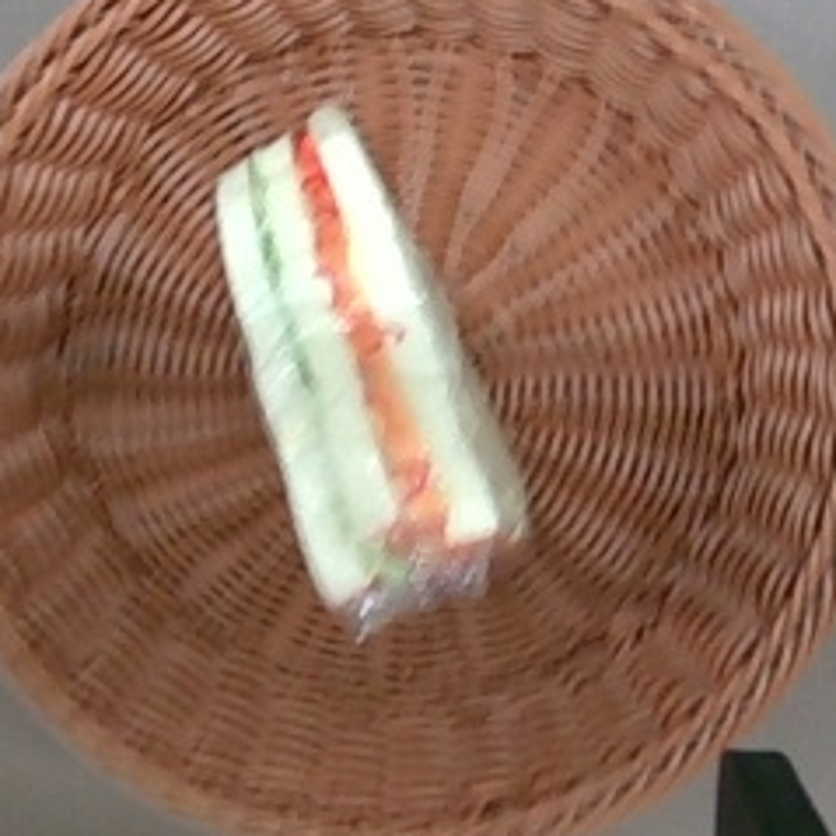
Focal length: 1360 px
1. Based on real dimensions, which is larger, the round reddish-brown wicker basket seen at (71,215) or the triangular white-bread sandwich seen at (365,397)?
round reddish-brown wicker basket
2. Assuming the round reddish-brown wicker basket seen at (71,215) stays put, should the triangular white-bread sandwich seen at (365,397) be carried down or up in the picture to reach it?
up
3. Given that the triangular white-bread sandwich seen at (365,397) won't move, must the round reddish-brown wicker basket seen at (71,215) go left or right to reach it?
right
